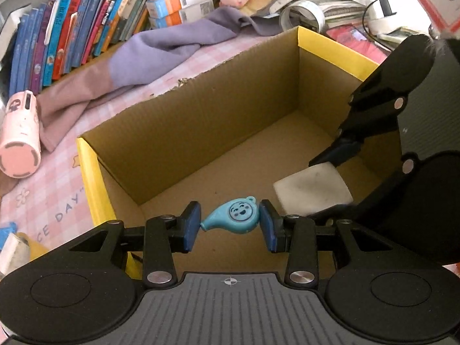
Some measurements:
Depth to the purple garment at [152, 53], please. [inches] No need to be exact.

16

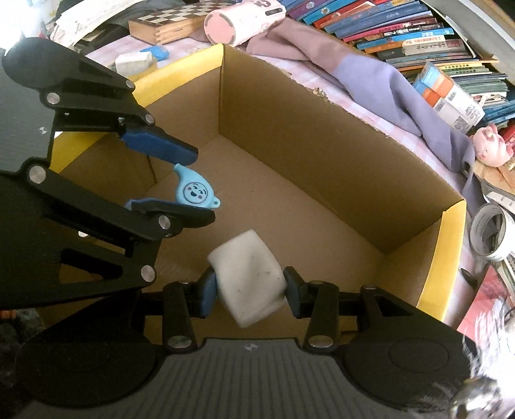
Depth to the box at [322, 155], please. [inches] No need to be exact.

8

